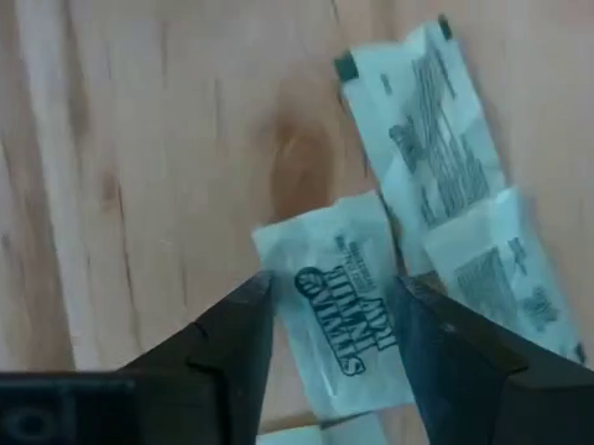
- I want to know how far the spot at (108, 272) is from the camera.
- ~106 millimeters
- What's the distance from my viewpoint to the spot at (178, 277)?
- ~107 millimeters
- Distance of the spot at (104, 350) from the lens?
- ~107 millimeters
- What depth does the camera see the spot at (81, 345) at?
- ~107 millimeters
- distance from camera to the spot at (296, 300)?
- ~106 millimeters
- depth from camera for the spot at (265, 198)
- ~108 millimeters
